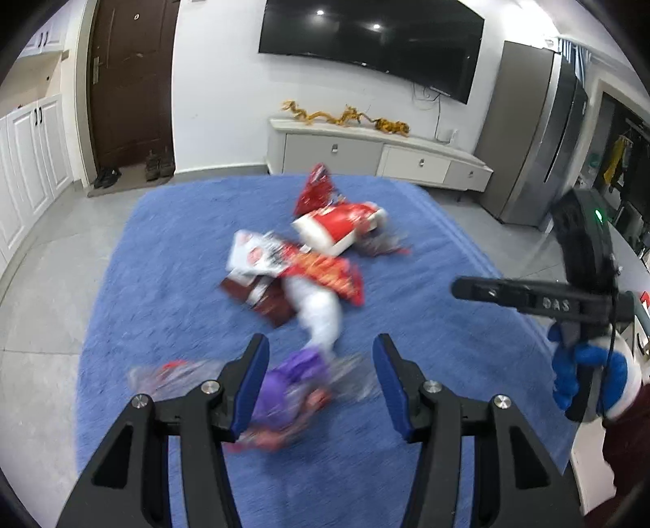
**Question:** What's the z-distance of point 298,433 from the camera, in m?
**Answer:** Point 298,433 sits about 0.141 m away.

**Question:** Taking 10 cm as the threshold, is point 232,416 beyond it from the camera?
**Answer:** No

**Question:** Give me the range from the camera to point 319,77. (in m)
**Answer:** The camera is 1.166 m from point 319,77.

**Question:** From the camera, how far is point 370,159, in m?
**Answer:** Approximately 1.375 m.

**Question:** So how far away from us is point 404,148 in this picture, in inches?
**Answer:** Depth: 54.2 in.

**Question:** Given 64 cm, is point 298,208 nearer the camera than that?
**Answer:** Yes

